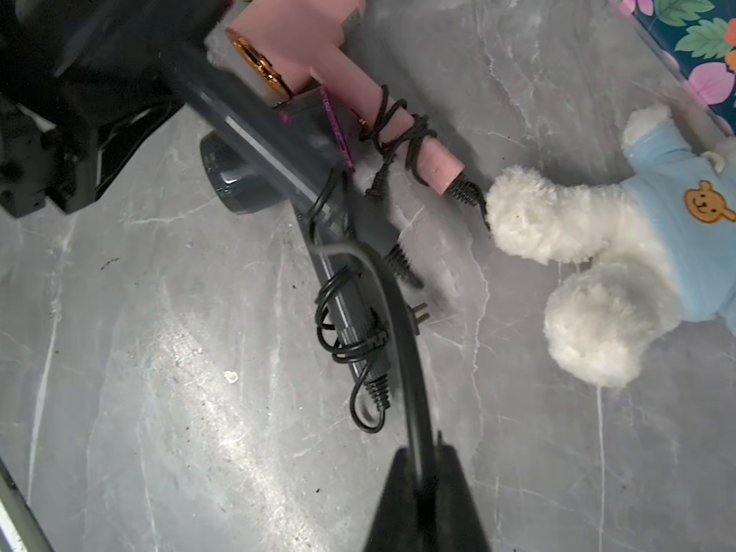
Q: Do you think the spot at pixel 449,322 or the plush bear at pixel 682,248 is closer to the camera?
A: the plush bear at pixel 682,248
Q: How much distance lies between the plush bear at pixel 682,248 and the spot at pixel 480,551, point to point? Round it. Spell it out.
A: thirty-one centimetres
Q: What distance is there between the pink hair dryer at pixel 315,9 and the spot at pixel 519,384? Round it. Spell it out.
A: thirty-six centimetres
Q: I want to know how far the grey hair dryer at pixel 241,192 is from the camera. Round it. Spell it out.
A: thirty-four centimetres
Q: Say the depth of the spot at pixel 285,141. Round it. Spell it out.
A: twenty-four centimetres
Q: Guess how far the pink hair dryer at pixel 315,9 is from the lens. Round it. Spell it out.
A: thirty-four centimetres
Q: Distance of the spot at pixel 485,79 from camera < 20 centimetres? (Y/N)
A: N
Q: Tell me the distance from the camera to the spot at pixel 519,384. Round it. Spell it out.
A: thirty-seven centimetres
